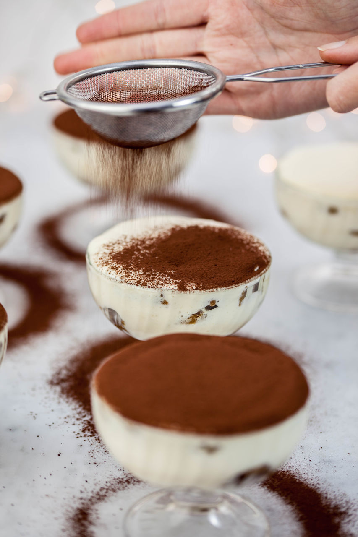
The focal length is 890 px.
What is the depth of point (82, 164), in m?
0.58
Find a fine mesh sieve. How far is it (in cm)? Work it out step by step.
Position in the image: (151, 96)
Edge pixels: (42, 98), (332, 74)
Span in the image = sqrt((332 - 42)**2 + (98 - 74)**2) = 291 px
Actual span ~ 14.5 cm
Distance from the camera = focal length * actual span / span in the image = 890 * 14.5 / 291 = 44.3 cm
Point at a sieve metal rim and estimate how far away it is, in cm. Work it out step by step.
Position in the image: (149, 105)
Edge pixels: (56, 92), (225, 82)
Span in the image = sqrt((225 - 56)**2 + (92 - 82)**2) = 169 px
Actual span ~ 7.9 cm
Distance from the camera = focal length * actual span / span in the image = 890 * 7.9 / 169 = 41.6 cm
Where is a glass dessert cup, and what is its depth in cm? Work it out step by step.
Position in the image: (171, 301)
Edge pixels: (89, 278), (257, 308)
Span in the image = sqrt((257 - 89)**2 + (308 - 278)**2) = 171 px
Actual span ~ 7.9 cm
Distance from the camera = focal length * actual span / span in the image = 890 * 7.9 / 171 = 41.1 cm
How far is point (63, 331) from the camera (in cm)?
48.5
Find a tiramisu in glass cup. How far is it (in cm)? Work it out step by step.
Position in the image: (178, 275)
Edge pixels: (87, 274), (268, 278)
Span in the image = sqrt((268 - 87)**2 + (278 - 274)**2) = 181 px
Actual span ~ 8.5 cm
Distance from the camera = focal length * actual span / span in the image = 890 * 8.5 / 181 = 41.8 cm
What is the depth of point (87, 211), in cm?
63.9
